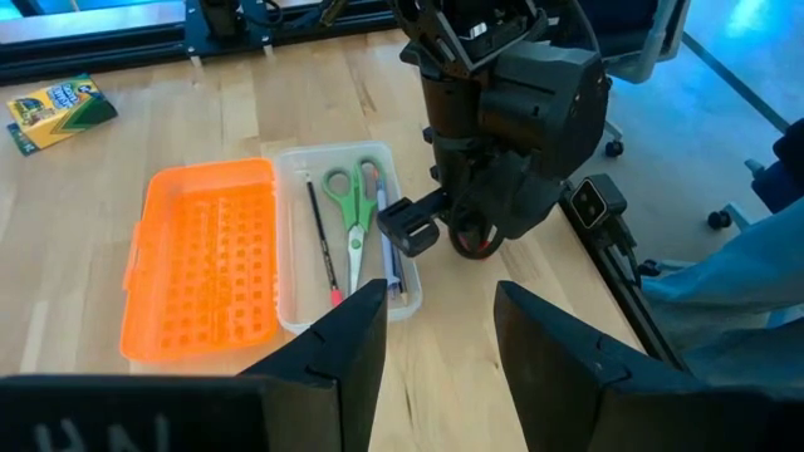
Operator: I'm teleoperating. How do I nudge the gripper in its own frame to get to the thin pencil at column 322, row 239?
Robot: 101 mm left, 102 mm down and 309 mm forward
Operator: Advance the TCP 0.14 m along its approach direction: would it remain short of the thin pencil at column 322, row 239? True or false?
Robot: true
